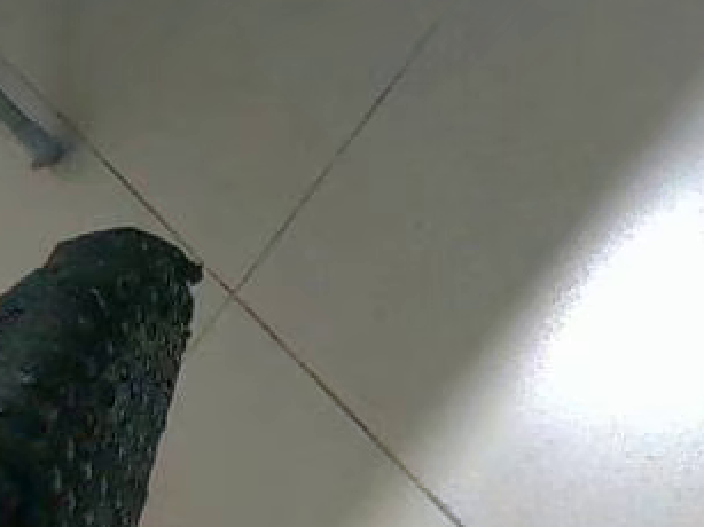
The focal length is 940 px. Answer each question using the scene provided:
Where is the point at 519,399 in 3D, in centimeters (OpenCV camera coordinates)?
(8.6, 6.9, 47.3)

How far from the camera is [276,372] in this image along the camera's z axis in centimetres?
54.7

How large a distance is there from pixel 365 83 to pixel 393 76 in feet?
0.062

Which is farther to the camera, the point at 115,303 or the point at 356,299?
the point at 356,299

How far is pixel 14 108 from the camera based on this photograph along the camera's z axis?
0.681 m

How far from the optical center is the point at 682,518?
42.3cm

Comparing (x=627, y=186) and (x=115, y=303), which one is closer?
(x=115, y=303)

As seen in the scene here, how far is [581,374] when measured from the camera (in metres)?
0.462

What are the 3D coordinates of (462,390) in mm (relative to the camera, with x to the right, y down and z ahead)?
(58, 66, 489)

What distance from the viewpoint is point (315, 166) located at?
0.569 metres

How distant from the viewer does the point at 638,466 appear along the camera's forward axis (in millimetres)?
437

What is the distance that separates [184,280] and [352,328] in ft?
1.408

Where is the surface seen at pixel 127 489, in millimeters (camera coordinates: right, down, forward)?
(-19, 19, 83)

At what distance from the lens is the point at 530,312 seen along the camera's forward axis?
48.3 cm

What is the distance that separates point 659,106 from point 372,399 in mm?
219

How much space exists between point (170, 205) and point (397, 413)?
0.730 ft

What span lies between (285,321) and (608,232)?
19.6cm

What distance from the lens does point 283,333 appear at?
55.2 centimetres

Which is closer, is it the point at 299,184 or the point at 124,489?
the point at 124,489

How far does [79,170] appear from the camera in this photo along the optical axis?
2.220 ft

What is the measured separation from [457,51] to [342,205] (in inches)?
4.48
